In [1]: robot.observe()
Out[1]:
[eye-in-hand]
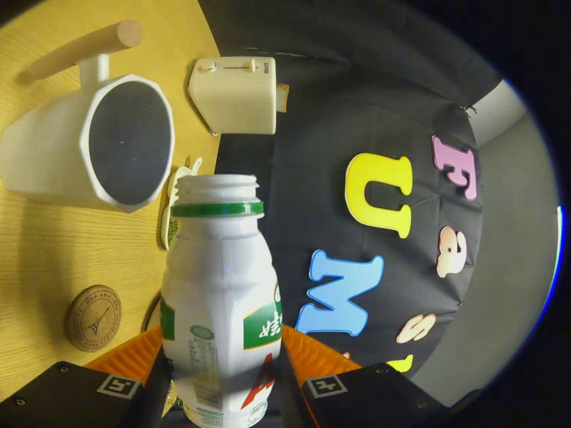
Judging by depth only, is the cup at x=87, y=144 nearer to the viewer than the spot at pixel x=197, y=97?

yes

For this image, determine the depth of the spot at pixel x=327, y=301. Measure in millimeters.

774

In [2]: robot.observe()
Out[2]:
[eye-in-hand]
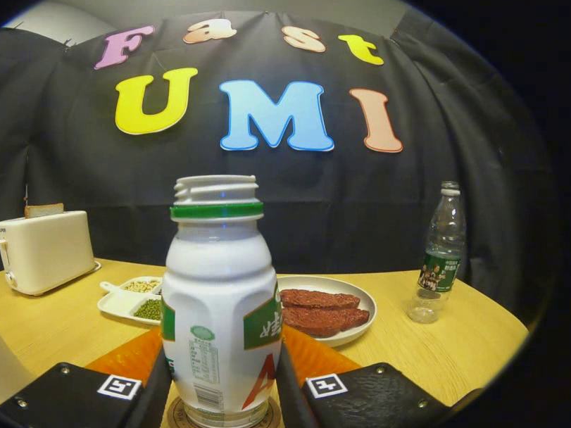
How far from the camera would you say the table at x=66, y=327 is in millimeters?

166

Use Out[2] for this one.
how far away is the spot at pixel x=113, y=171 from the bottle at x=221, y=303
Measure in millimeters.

783

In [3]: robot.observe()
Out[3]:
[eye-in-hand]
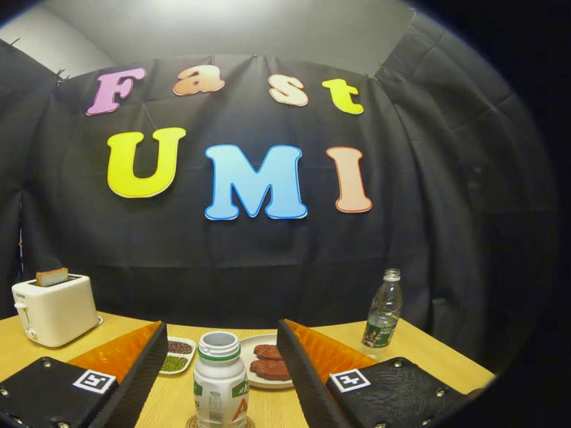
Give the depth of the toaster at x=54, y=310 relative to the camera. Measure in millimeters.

255

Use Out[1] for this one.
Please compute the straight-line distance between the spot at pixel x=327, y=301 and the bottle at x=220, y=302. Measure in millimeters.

788

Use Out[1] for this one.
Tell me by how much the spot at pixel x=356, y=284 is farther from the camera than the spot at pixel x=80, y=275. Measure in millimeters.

647

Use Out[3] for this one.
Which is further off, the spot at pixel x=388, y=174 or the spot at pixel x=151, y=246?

spot at pixel x=388, y=174

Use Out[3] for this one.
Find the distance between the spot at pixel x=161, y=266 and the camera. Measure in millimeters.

669

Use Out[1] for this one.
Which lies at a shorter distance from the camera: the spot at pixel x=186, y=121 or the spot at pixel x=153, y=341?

spot at pixel x=153, y=341

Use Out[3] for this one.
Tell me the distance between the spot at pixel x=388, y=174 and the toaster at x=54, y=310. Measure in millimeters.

1216

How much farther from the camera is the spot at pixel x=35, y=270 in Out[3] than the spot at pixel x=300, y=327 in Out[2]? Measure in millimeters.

260

